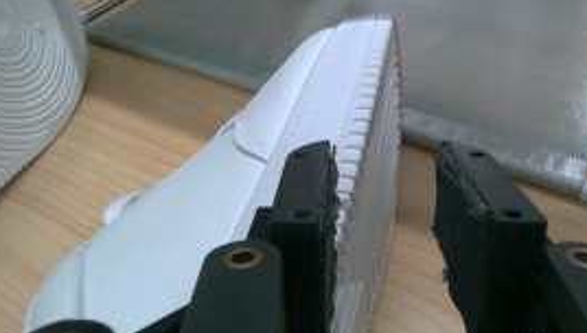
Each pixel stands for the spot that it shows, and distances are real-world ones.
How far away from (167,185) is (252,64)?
0.208 metres

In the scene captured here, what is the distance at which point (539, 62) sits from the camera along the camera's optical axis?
31.8cm

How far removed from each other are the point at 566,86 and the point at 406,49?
117 mm

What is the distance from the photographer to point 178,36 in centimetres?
42.1

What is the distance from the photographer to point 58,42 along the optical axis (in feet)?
1.159

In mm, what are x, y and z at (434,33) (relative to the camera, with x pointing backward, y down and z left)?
(-363, -104, -112)

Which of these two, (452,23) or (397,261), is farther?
(452,23)

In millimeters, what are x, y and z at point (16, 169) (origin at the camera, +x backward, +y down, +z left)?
(-317, 2, 172)

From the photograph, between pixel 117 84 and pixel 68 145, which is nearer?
pixel 68 145

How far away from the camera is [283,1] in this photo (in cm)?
43.8

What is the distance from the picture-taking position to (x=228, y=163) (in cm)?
16.8

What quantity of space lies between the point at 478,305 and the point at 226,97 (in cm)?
29.6

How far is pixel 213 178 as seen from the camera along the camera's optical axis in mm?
167

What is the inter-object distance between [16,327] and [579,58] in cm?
37.5

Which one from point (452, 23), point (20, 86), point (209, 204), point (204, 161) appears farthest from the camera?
point (452, 23)

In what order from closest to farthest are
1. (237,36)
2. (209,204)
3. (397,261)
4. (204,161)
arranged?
(209,204) < (204,161) < (397,261) < (237,36)

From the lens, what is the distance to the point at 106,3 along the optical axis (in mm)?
477

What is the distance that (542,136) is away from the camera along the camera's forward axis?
10.59 inches

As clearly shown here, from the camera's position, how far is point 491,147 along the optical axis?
10.48 inches

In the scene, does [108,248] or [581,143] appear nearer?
[108,248]

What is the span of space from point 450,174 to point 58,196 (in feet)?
0.912

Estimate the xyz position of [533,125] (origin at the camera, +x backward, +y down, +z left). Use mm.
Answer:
(-277, -25, -147)

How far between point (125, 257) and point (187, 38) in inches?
11.67
